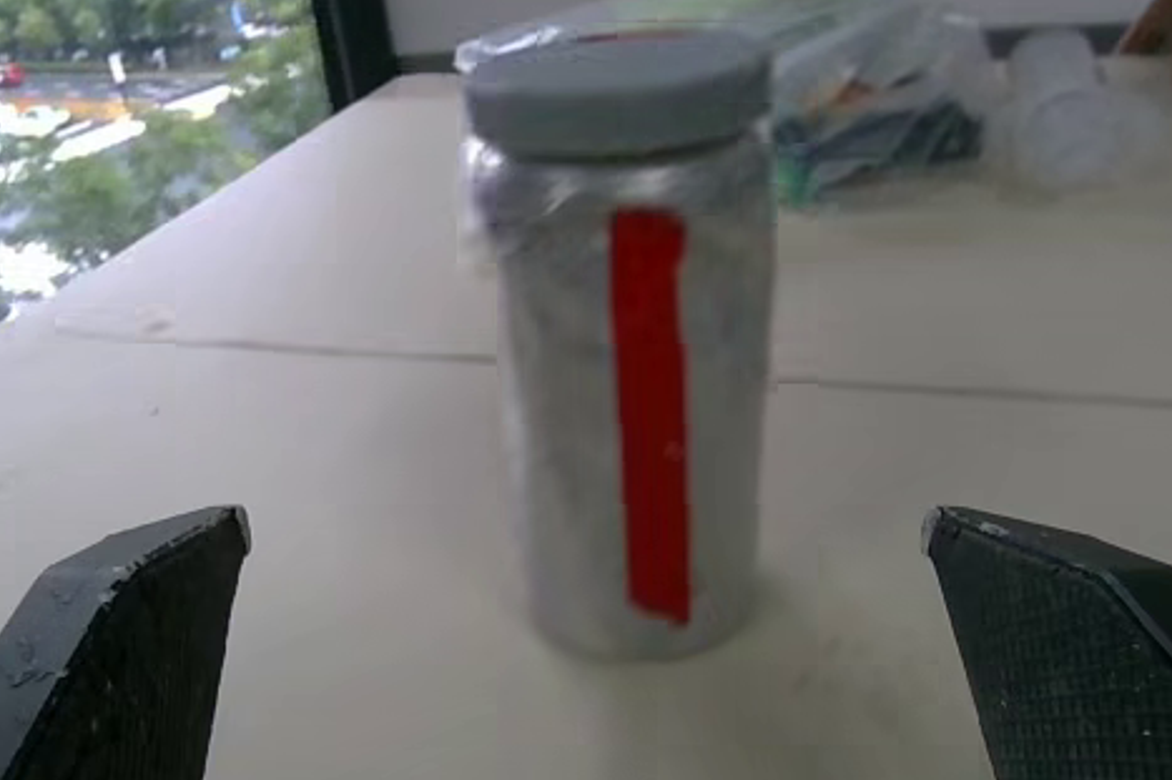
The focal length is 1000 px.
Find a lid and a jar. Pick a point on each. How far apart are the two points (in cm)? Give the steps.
Lid: pixel (618, 91), depth: about 13.3 cm
Jar: pixel (628, 352), depth: about 14.8 cm
Offset in the image plane: about 3.4 cm
Depth offset = 14.8 - 13.3 = 1.5 cm
Distance = sqrt(offset in the image plane^2 + depth offset^2) = sqrt(3.4^2 + 1.5^2) = 3.7 cm
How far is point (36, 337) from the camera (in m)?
0.338
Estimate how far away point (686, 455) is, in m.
0.158
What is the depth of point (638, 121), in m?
0.134
